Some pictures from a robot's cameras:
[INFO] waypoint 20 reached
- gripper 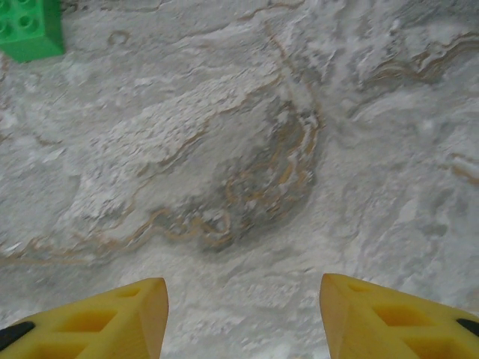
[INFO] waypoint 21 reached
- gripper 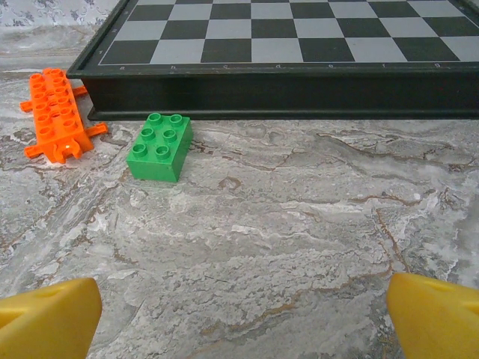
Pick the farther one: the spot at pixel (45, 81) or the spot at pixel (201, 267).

the spot at pixel (45, 81)

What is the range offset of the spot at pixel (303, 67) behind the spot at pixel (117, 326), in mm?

about 73 millimeters

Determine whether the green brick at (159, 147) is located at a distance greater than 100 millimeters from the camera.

yes

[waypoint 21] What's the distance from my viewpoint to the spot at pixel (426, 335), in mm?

about 77 millimeters

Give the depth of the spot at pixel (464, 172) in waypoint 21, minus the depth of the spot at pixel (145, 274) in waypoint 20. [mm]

38 millimeters

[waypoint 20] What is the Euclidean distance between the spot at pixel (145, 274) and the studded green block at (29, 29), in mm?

about 159 millimeters

